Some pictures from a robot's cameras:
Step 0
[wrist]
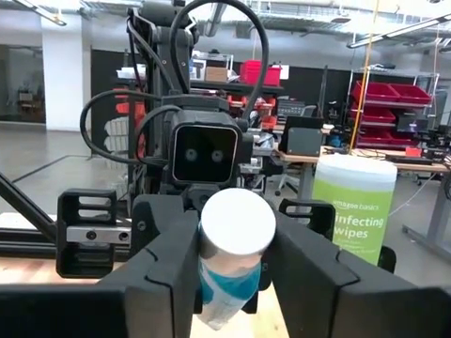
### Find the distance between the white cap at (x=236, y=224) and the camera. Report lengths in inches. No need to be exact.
Approximately 4 inches.

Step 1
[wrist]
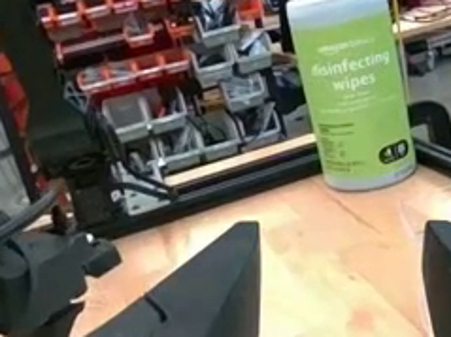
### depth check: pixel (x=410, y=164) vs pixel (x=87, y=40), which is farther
Pixel (x=87, y=40).

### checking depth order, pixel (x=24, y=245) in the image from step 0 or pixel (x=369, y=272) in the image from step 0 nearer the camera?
Pixel (x=369, y=272) in the image from step 0.

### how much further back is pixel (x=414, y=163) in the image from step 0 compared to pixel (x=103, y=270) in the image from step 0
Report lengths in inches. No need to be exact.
Approximately 81 inches.

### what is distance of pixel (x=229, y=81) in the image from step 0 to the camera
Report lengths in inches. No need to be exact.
Approximately 82 inches.

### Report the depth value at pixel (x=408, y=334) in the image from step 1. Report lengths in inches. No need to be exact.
Approximately 16 inches.

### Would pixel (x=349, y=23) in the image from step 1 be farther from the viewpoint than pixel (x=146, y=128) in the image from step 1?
No.

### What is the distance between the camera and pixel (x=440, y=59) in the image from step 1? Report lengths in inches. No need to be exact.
Approximately 195 inches.

